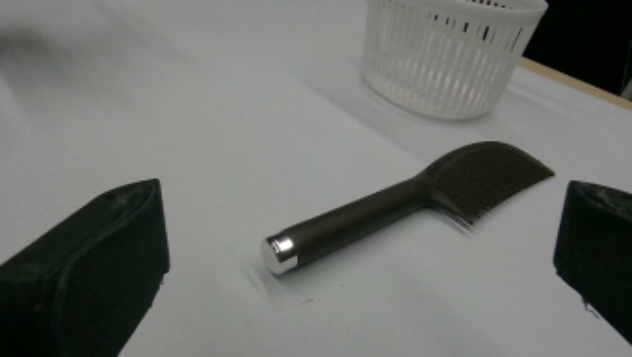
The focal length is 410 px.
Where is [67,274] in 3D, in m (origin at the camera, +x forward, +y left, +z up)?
(0.056, 0.034, -0.013)

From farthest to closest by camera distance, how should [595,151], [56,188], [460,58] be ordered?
[595,151]
[460,58]
[56,188]

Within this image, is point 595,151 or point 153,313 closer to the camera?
point 153,313

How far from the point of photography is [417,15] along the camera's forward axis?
0.944 ft

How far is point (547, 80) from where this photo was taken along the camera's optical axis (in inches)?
16.44

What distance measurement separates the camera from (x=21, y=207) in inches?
8.56

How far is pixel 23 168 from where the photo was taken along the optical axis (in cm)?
24.1

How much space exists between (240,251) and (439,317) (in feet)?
0.333

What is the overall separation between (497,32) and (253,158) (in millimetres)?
191

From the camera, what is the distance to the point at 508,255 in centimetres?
22.1

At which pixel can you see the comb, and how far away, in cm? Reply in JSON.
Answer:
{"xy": [398, 205], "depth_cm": 22.6}

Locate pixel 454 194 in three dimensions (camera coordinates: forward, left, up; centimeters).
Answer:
(24.6, -8.5, -1.0)

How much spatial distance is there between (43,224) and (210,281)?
3.75 inches

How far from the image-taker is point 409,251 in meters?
0.218

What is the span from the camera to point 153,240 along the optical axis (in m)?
0.078

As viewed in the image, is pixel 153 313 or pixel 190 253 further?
pixel 190 253

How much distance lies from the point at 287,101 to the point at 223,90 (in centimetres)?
5.4

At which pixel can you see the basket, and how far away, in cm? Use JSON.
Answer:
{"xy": [448, 34], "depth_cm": 28.2}

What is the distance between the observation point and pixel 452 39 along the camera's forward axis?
0.283m
